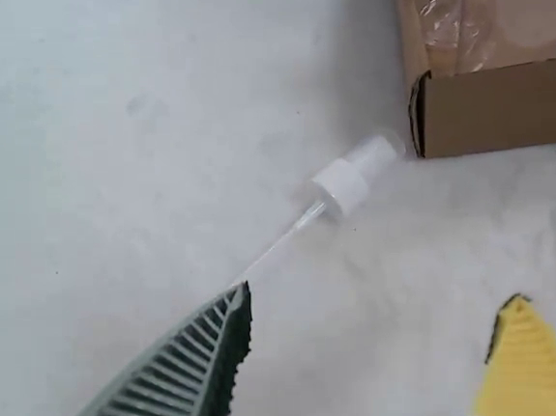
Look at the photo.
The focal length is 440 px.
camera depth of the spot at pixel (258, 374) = 0.17 metres.
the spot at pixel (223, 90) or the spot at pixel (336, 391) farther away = The spot at pixel (223, 90).
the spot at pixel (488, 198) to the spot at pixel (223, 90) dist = 0.15 metres.
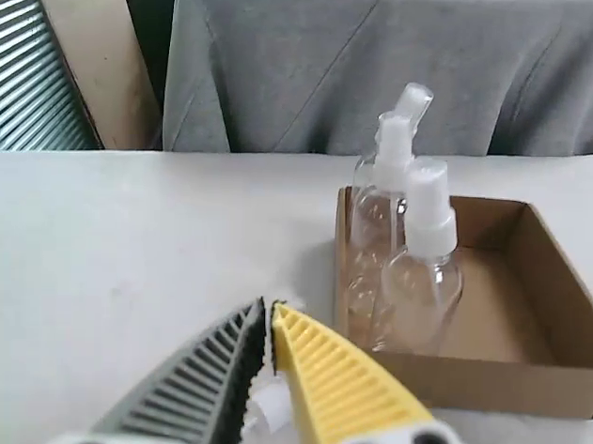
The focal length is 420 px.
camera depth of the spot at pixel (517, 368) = 0.23 metres.
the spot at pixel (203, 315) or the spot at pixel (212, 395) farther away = The spot at pixel (203, 315).
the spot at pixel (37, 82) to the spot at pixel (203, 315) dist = 1.04 metres.
